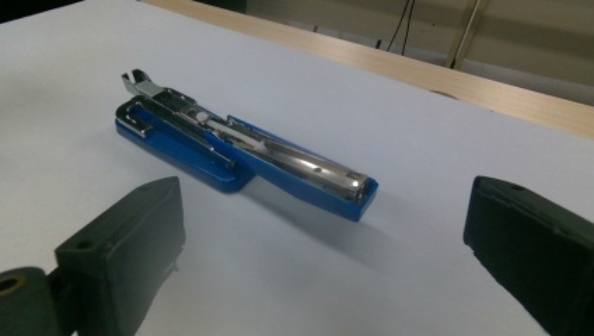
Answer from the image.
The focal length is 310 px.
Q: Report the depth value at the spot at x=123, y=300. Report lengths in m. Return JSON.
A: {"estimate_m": 0.062}
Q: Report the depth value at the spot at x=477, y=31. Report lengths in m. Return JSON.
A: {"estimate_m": 1.158}
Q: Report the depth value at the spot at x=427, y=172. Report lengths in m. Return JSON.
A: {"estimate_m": 0.216}
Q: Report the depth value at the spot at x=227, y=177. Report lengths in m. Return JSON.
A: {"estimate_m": 0.198}
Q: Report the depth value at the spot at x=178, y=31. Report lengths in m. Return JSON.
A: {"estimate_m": 0.391}
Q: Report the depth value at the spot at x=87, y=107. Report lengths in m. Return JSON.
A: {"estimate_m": 0.271}
